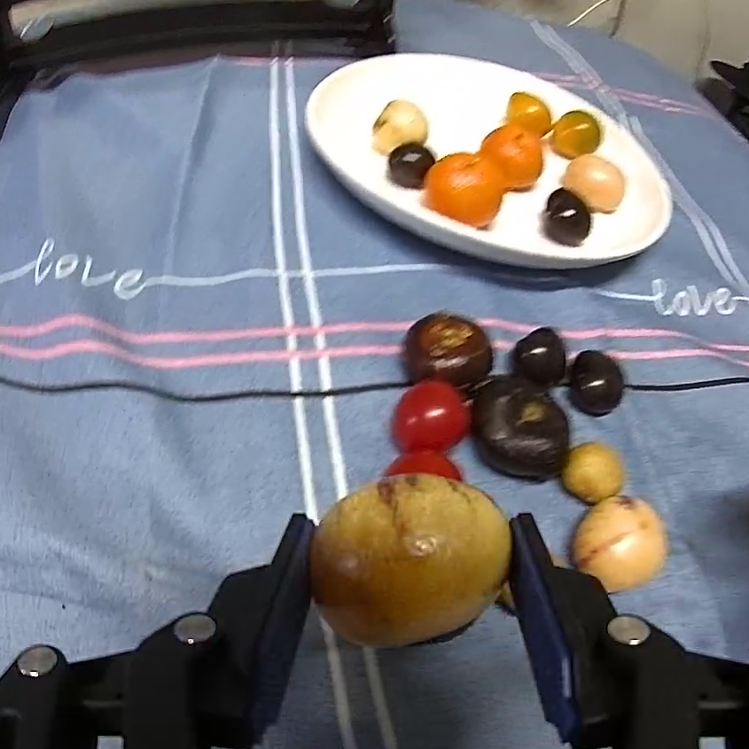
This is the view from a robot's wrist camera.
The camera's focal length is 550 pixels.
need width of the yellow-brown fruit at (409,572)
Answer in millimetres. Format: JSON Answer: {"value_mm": 41}
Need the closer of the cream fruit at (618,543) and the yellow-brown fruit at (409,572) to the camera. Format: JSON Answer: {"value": "yellow-brown fruit"}
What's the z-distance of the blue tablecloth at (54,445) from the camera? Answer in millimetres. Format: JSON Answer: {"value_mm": 192}
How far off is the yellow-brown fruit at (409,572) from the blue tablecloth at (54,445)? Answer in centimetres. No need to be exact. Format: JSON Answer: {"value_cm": 18}
